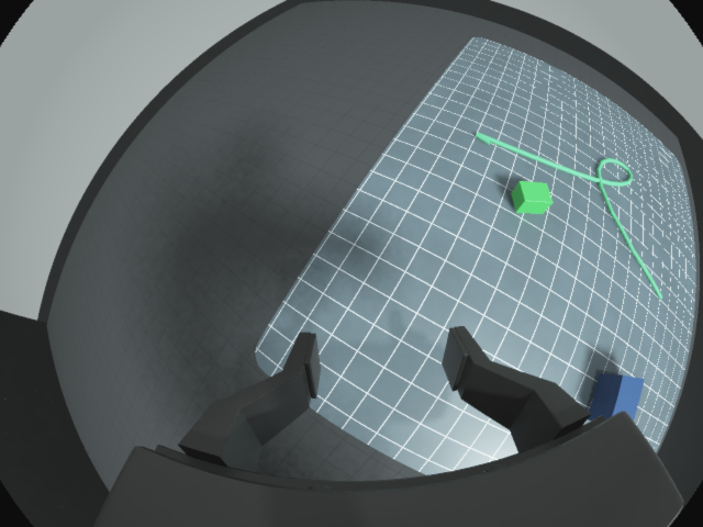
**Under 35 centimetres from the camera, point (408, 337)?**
Yep

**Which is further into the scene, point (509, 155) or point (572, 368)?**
Point (509, 155)

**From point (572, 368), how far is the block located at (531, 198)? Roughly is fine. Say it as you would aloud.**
Fourteen centimetres

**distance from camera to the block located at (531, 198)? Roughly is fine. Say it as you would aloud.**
Sixteen centimetres

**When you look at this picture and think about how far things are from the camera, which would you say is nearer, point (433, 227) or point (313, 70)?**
Point (433, 227)

